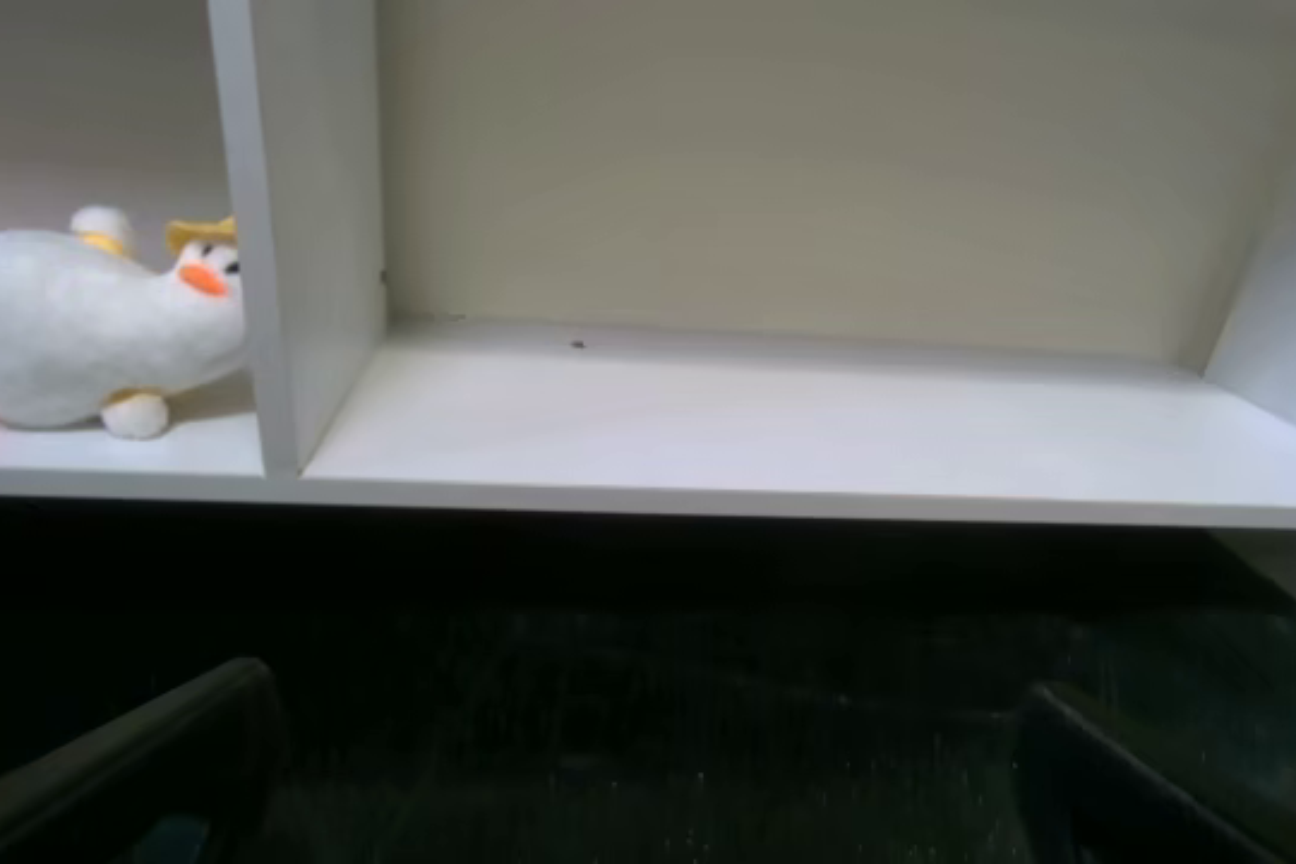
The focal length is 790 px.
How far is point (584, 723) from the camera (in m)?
0.33
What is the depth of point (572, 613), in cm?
38.9
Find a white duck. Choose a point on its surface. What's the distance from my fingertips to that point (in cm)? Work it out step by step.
Where the fingertips would meet: at (658, 681), depth ≈ 9.9 cm
White duck: at (80, 334), depth ≈ 28.8 cm
Forward = object depth − fingertip depth = 28.8 − 9.9 = 18.9 cm
Right of the fingertips ≈ -21.3 cm
Down from the fingertips ≈ -6.9 cm
Total distance = √(forward² + right² + down²) = √(18.9² + (-21.3)² + (-6.9)²) = 29.3 cm
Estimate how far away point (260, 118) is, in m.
0.27
